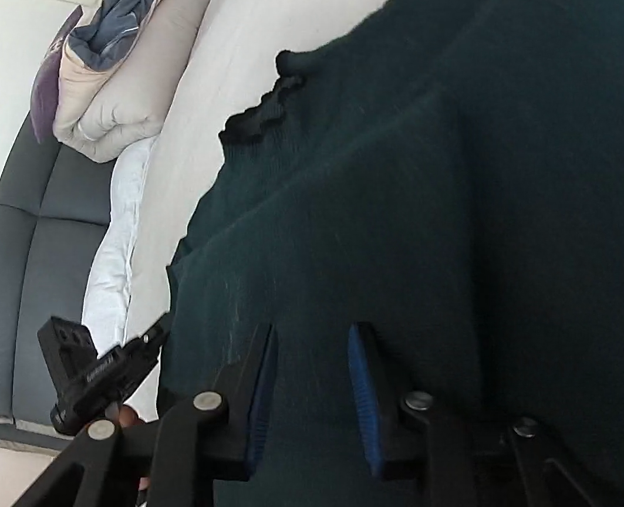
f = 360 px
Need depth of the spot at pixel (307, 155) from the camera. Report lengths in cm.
18.5cm from the camera.
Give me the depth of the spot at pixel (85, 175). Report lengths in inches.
Roughly 49.9in from the viewpoint.
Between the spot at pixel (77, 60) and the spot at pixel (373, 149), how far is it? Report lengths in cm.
I get 107.2cm.
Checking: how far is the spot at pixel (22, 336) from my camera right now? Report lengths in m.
Maybe 1.018m.
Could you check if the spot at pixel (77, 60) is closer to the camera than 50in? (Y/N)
Y.
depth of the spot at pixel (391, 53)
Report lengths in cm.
It's about 13.4cm away.
